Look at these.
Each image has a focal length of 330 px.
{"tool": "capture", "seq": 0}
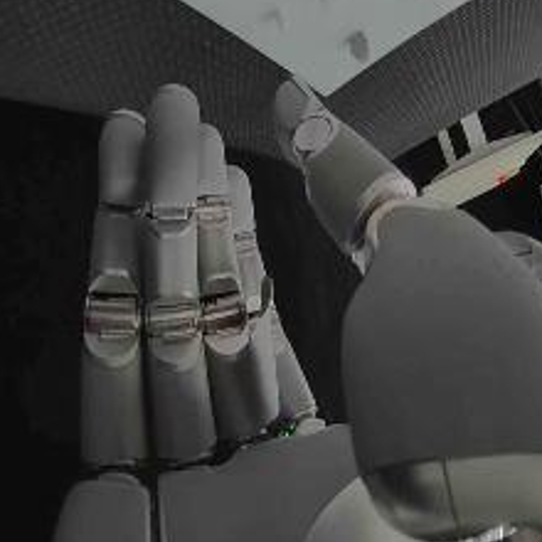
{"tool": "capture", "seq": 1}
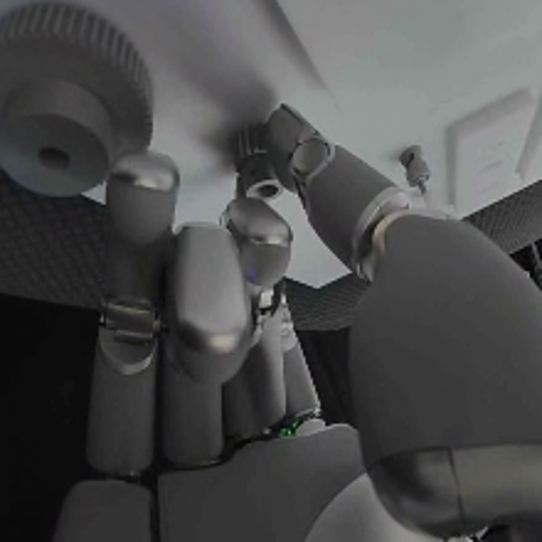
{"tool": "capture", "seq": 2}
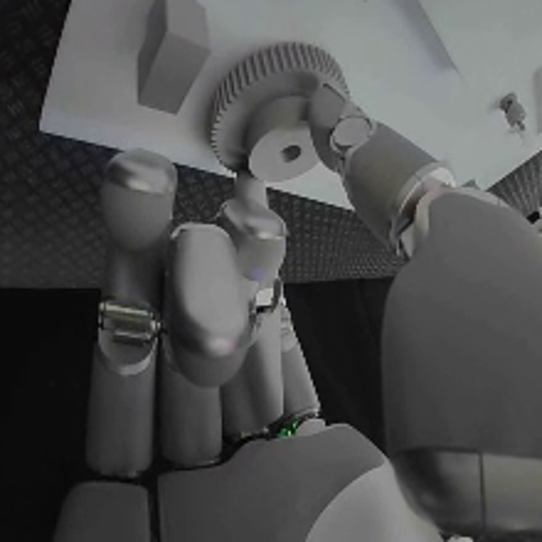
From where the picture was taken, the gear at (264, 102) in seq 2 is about 12 centimetres away.
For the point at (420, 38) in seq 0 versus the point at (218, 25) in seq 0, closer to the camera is the point at (218, 25) in seq 0.
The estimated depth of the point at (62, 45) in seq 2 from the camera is 8 centimetres.
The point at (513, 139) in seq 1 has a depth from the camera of 16 centimetres.
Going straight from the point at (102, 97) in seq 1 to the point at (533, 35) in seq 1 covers 16 centimetres.
